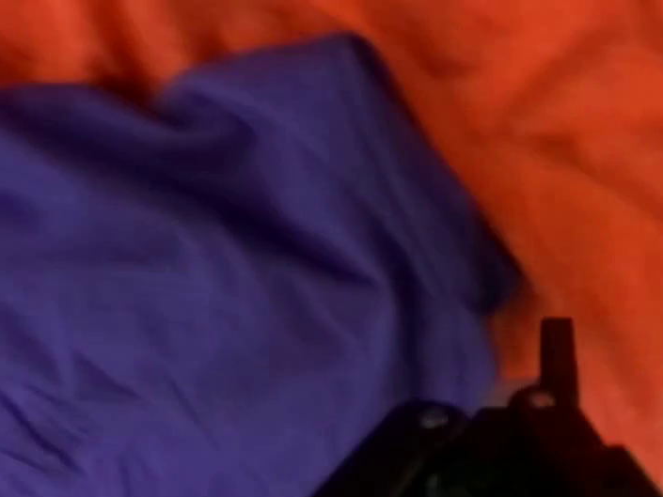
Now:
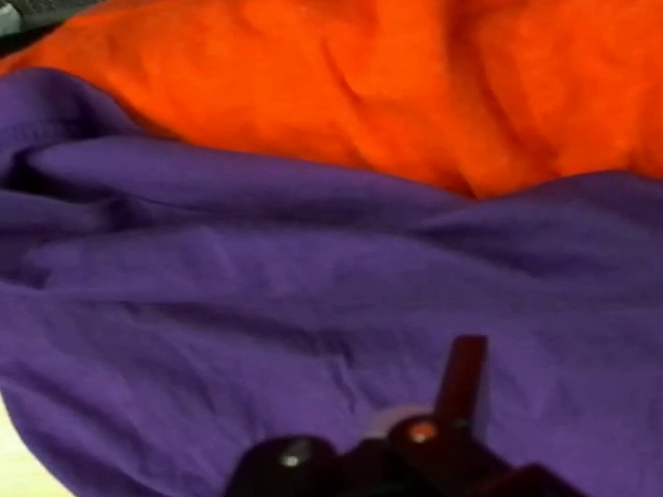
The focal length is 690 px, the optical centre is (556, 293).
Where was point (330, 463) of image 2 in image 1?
on the gripper
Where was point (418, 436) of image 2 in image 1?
on the gripper
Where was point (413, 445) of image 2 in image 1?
on the gripper
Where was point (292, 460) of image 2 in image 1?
on the gripper
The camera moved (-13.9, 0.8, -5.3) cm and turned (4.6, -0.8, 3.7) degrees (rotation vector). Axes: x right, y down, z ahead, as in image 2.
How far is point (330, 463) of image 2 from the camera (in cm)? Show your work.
In image 1: it moves with the camera, so can't triangulate
Depth ≈ 10.4 cm
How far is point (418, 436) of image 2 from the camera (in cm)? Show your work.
In image 1: it moves with the camera, so can't triangulate
Depth ≈ 11.1 cm
